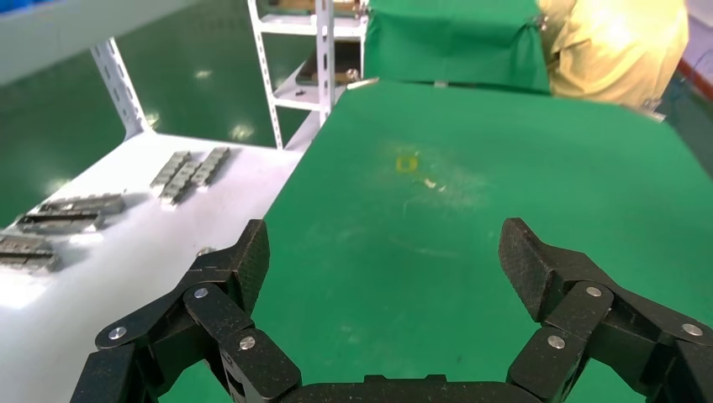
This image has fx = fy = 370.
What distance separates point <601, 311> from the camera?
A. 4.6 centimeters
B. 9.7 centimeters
B.
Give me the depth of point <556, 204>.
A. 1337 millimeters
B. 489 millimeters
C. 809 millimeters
B.
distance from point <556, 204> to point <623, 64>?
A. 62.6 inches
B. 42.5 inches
B.
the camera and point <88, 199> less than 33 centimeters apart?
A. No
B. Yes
A.
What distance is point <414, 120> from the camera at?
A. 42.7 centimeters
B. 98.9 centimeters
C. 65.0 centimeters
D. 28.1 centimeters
C.
